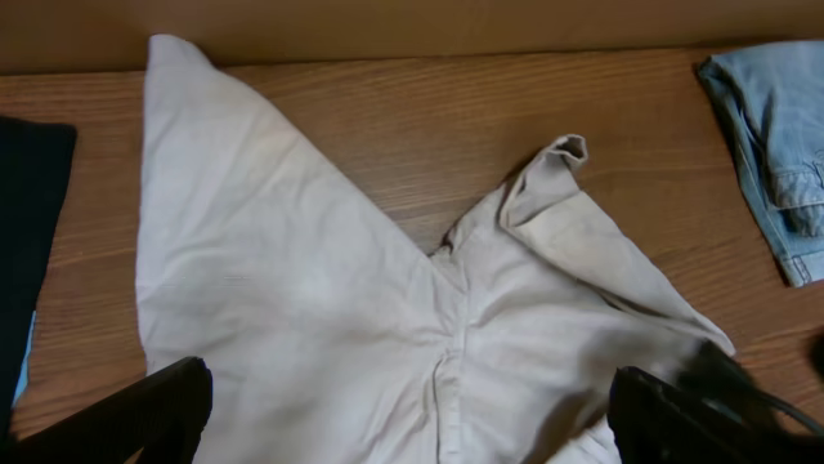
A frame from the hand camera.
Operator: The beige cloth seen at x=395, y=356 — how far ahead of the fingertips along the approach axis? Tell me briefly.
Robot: Approx. 8.4 inches.
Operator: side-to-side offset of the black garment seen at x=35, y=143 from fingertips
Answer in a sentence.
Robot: That's 12.2 inches left.
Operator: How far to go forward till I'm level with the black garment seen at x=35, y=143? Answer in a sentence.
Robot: It's 10.5 inches.
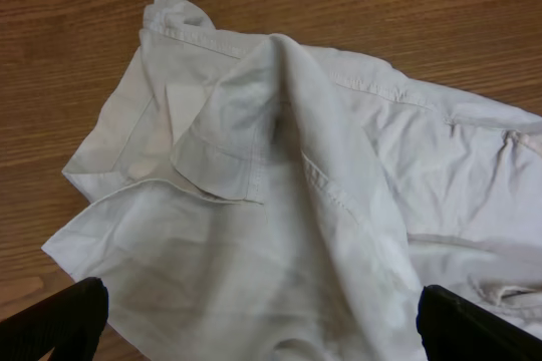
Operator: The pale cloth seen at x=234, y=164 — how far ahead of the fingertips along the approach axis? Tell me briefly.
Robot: Approx. 6.4 inches.
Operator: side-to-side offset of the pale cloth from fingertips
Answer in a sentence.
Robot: That's 0.9 inches left.
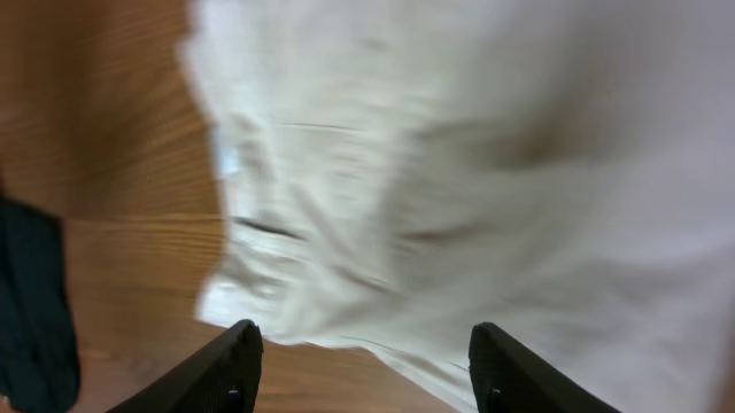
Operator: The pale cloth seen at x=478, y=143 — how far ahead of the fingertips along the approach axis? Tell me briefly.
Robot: Approx. 5.5 inches.
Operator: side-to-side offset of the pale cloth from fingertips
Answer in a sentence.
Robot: That's 2.6 inches right.
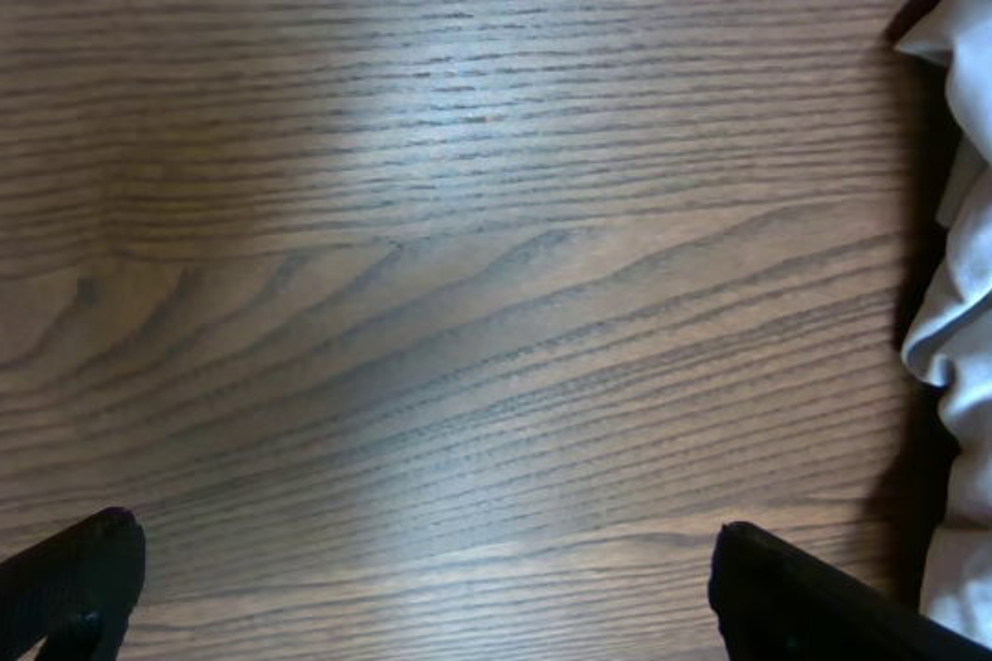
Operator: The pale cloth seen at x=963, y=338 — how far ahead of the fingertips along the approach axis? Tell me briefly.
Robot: Approx. 4.8 inches.
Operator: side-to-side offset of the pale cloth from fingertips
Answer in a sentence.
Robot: That's 7.7 inches right.
